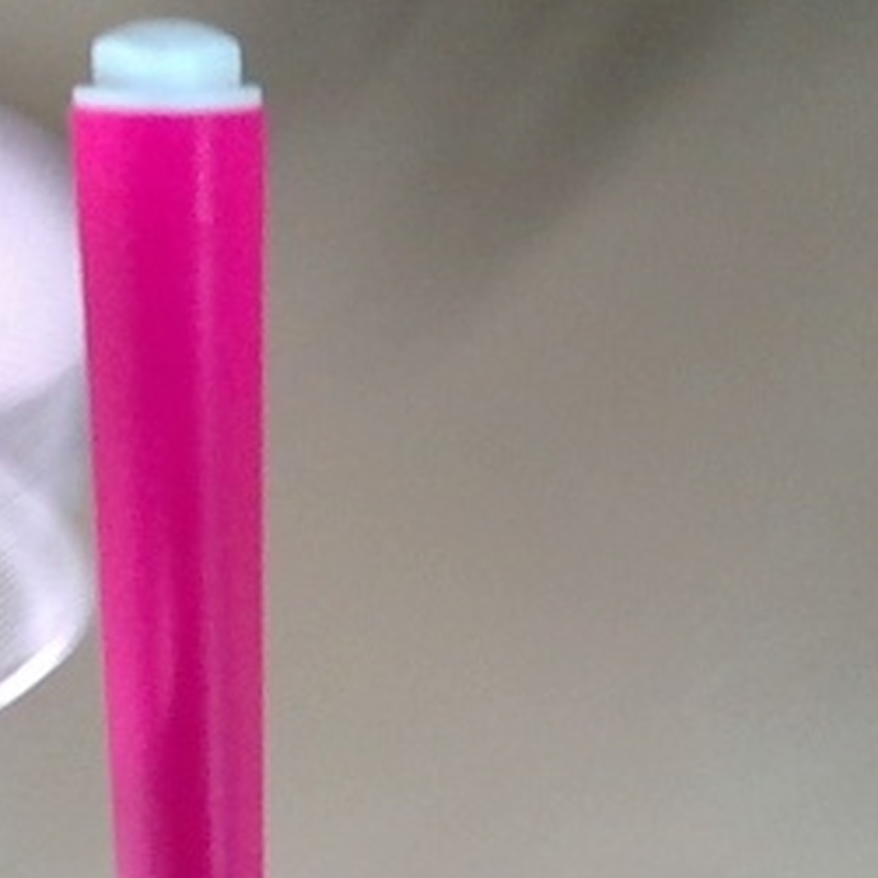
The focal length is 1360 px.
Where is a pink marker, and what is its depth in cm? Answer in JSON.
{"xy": [166, 110], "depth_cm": 10.2}
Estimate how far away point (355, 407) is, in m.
0.337
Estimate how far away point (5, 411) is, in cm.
23.0
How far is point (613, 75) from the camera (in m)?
0.266
